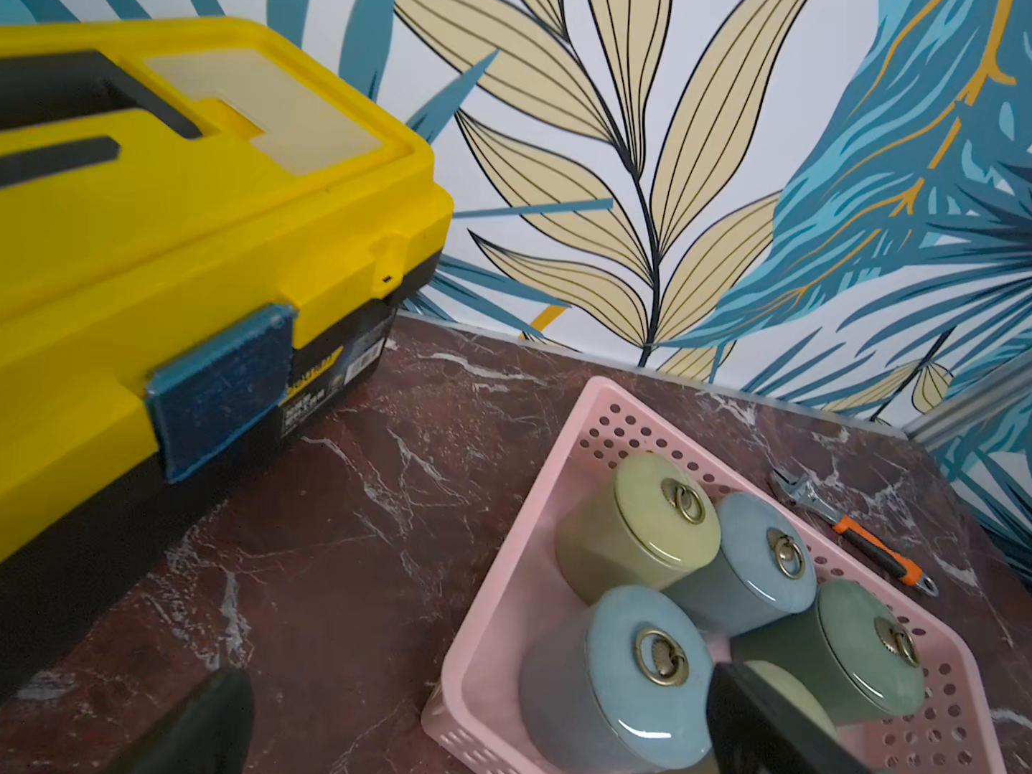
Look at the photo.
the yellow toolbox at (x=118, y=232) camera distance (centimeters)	16.0
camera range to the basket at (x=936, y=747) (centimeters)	35.5
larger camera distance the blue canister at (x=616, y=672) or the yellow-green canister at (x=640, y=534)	yellow-green canister
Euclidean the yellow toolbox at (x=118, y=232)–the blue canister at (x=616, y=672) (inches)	10.5
